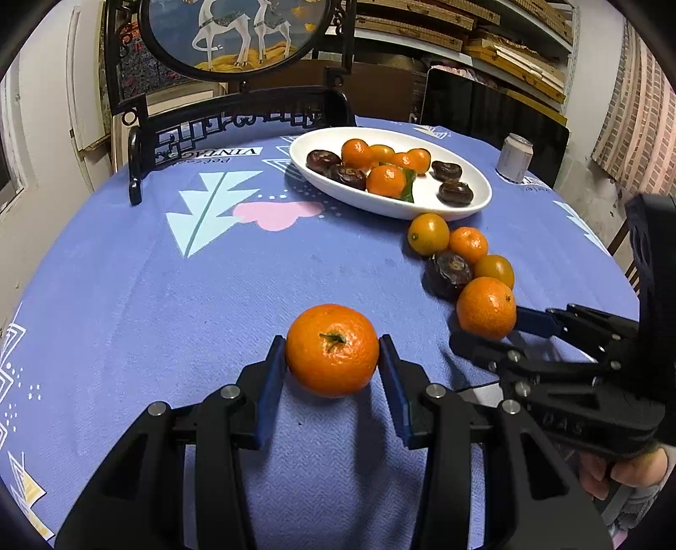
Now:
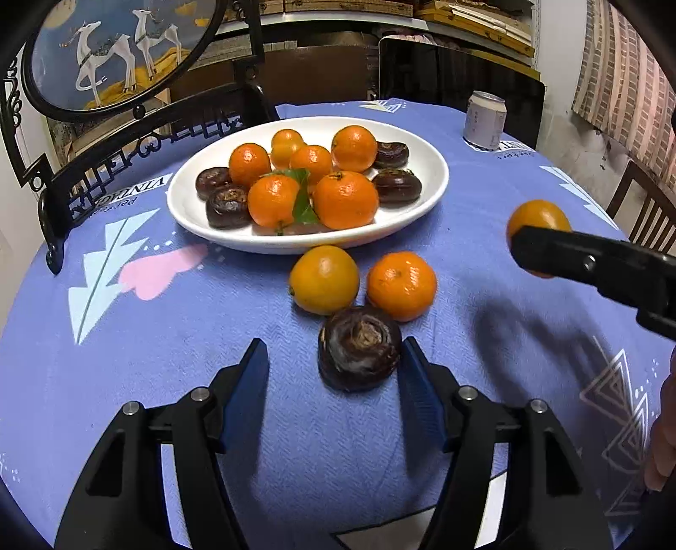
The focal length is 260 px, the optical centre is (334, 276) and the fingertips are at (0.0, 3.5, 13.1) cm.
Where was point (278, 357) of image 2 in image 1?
[396, 277]
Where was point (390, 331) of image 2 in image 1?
[468, 266]
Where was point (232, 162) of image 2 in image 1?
[345, 149]
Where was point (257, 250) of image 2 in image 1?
[381, 209]
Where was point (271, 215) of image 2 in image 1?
[386, 191]
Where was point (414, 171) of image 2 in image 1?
[468, 184]
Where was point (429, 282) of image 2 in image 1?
[485, 245]
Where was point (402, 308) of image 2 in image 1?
[471, 255]
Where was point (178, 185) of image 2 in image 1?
[293, 156]
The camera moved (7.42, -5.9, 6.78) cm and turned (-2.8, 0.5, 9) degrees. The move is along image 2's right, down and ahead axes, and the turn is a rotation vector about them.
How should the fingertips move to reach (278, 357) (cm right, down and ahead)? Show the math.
Same point in image 1: (396, 277)
Lens distortion: small
Corrected for the turn = (396, 277) rotated by (2.8, -0.5, -9) degrees = (392, 255)
Parallax in x = 392 − 278 = 114 px
Pixels from centre = 392 − 334 = 58 px
Depth = (focal length × move right − pixels from centre × move ahead) / parallax = (260 × 7.42 − 58 × 6.78) / 114 = (1929.2 − 393.24) / 114 = 1535.96 / 114 = 13.5 cm
Right of the camera ≈ -3.1 cm
Down from the camera ≈ 4.4 cm
Offset = (right, down, depth) − fingertips = (-3.1, 4.4, 13.5) − (0.0, 3.5, 13.1) = (-3.1, 0.9, 0.4) cm
Between the fingers? maybe
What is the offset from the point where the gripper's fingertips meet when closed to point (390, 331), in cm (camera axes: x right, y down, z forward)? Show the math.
Same point in image 1: (468, 266)
Lens distortion: too large to triangulate
Estimated depth ≈ 11.7 cm
Right of the camera = (x − centre x) × depth / focal length = (390 − 334) × 11.7 / 260 = 2.5 cm
Down from the camera = (y − centre y) × depth / focal length = (331 − 276) × 11.7 / 260 = 2.5 cm
Offset = (right, down, depth) − fingertips = (2.5, 2.5, 11.7) − (0.0, 3.5, 13.1) = (2.5, -1.0, -1.4) cm
Between the fingers? maybe
